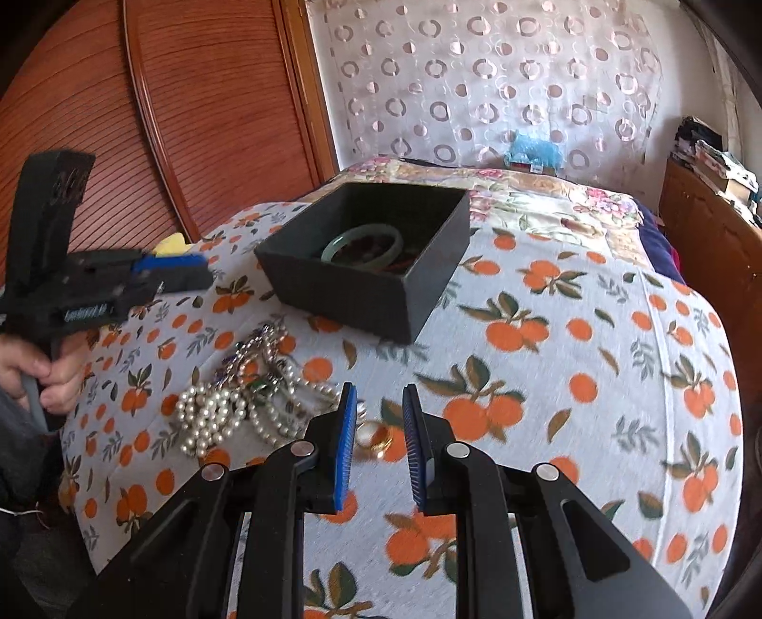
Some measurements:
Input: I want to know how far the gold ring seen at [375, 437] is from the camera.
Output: 15.1 centimetres.
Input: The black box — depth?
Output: 24.2 centimetres.
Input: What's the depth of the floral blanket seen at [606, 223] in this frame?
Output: 78.6 centimetres.
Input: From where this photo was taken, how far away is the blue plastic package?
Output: 146.7 centimetres.
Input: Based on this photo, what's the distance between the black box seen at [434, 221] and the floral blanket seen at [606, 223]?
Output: 98.4 centimetres.
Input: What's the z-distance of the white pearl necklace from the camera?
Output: 17.5 centimetres.
